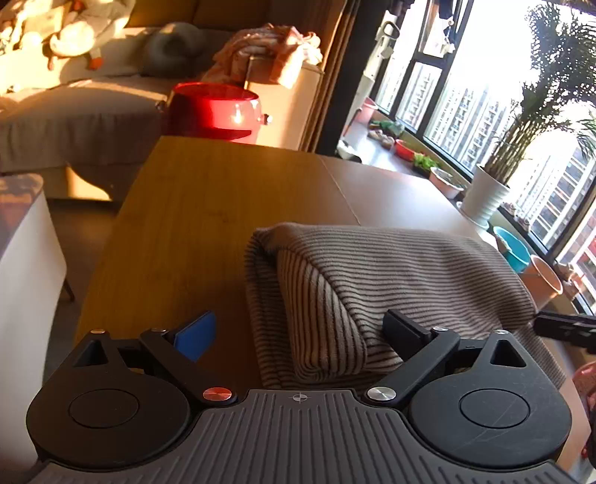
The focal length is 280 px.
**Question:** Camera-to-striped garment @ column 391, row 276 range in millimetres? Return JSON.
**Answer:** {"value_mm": 172}

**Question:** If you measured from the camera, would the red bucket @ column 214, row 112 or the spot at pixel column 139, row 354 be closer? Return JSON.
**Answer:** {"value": "spot at pixel column 139, row 354"}

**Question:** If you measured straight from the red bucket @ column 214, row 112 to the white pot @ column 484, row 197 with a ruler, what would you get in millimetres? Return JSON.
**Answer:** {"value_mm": 1785}

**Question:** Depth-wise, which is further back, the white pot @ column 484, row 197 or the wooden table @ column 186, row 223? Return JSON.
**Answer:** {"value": "white pot"}

